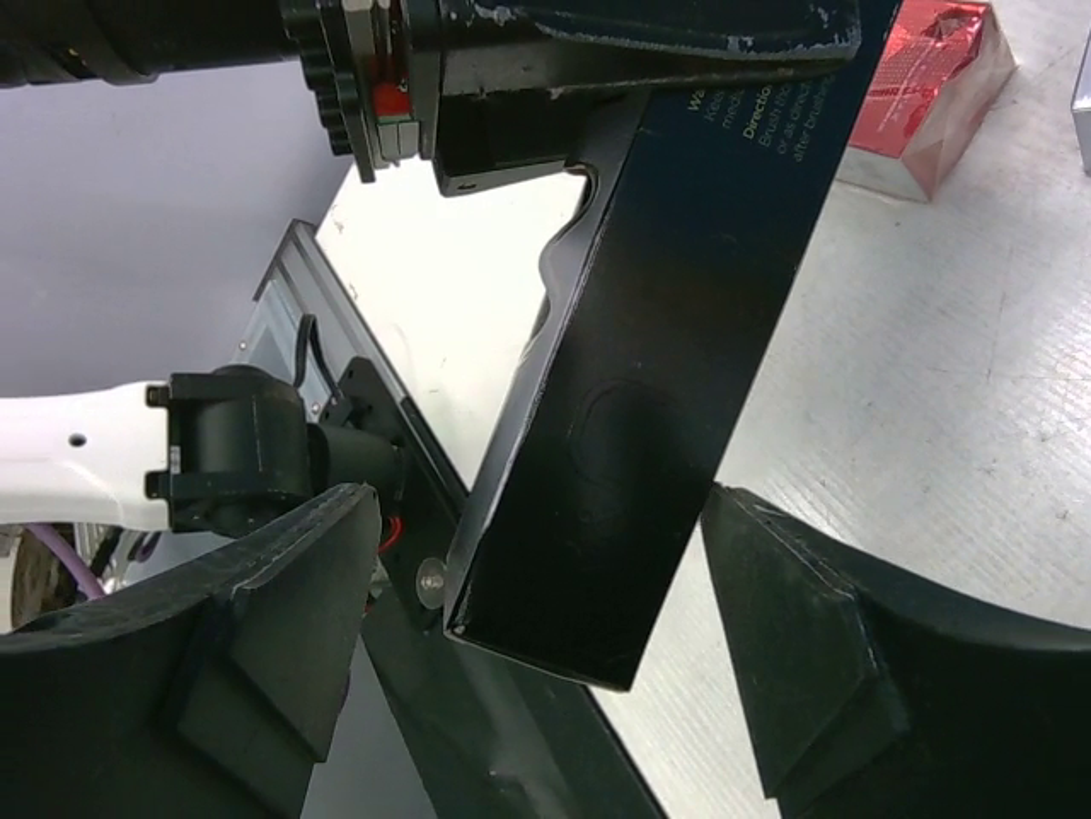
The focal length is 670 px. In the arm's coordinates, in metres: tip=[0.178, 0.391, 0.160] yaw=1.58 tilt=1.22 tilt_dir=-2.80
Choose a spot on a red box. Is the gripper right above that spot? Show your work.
Red box: pixel (945, 69)
Where the gripper would land: (528, 491)
Gap right in the image ≈ 0.077 m
Gap up in the image ≈ 0.142 m
Image right, in the arm's axes = (cos(yaw), sin(yaw)) = (cos(1.58), sin(1.58)) = (-0.009, 1.000)
Image up, in the arm's axes = (-sin(yaw), cos(yaw)) = (-1.000, -0.009)
Move = gap right × image right + gap up × image up = 0.077 × (-0.009, 1.000) + 0.142 × (-1.000, -0.009) = (-0.143, 0.076) m
Goal = tip + move = (0.178, 0.391) + (-0.143, 0.076) = (0.035, 0.467) m
Distance to move = √((-0.143)² + 0.076²) = 0.162 m
Lined up (within 0.02 m)? 0.162 ≥ 0.02, so no
